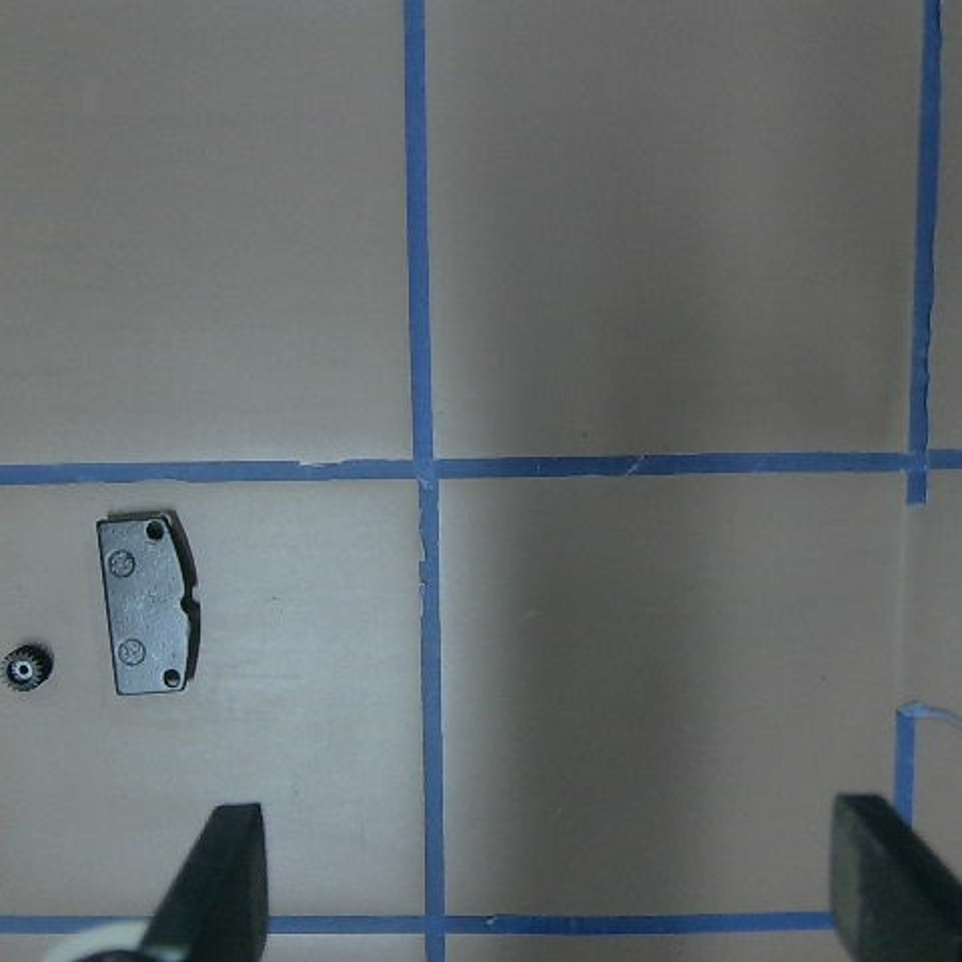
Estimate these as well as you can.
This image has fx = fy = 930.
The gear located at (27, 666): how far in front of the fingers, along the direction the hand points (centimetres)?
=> The axial distance from the jaws to the gear located at (27, 666) is 29.9 cm.
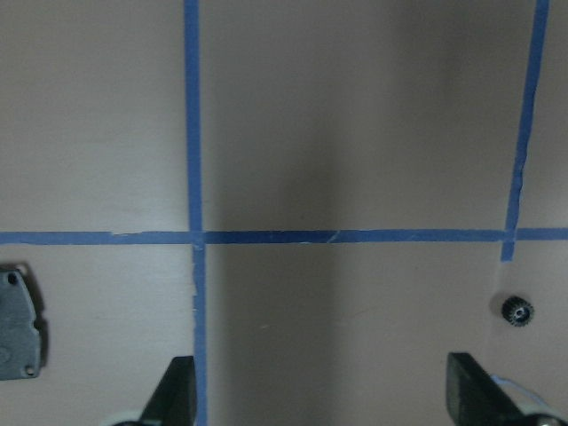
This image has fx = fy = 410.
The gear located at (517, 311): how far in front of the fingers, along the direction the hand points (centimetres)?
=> The axial distance from the jaws to the gear located at (517, 311) is 17.0 cm.
